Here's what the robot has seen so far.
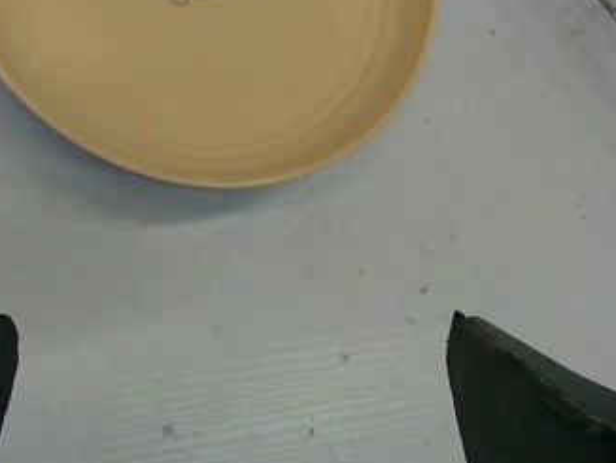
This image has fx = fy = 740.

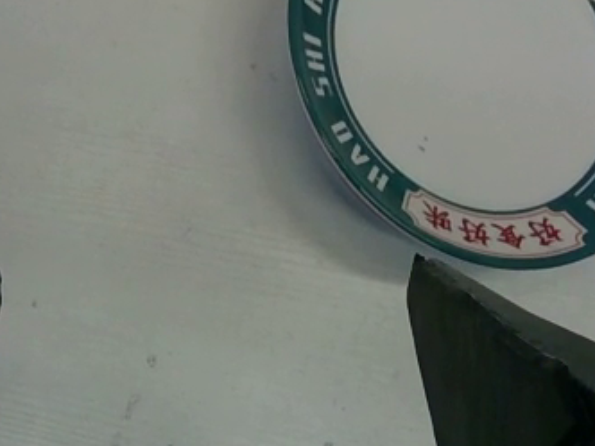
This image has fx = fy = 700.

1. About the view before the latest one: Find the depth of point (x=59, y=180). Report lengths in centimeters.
The camera is 29.8 cm from point (x=59, y=180).
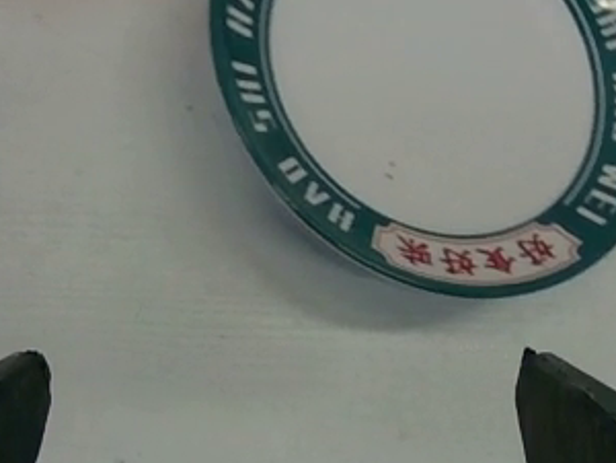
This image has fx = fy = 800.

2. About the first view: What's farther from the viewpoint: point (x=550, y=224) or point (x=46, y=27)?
Farther: point (x=550, y=224)
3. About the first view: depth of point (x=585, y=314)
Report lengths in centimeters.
Roughly 38.2 cm.
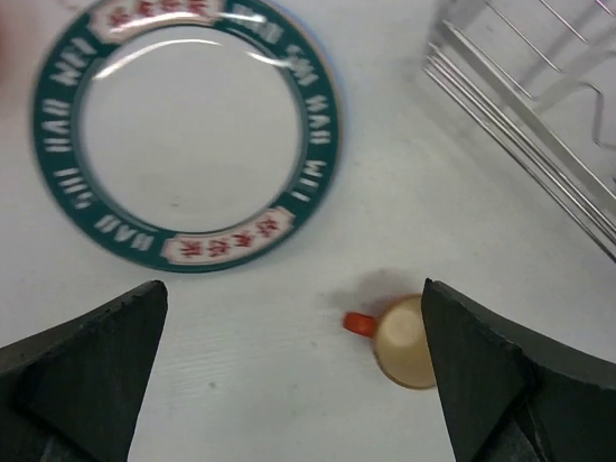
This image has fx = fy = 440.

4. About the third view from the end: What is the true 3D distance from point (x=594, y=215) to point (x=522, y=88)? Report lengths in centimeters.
Just about 7.3 cm.
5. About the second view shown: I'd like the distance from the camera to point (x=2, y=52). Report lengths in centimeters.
That's 33.3 cm.
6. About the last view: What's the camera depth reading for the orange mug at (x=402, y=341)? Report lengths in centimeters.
The camera is 29.5 cm from the orange mug at (x=402, y=341).
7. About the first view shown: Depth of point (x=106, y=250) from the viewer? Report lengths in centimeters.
I'd say 30.4 cm.
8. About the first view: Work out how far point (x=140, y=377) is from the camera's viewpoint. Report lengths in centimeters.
It's 30.6 cm away.
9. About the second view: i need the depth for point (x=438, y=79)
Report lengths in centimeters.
Point (x=438, y=79) sits about 34.9 cm away.
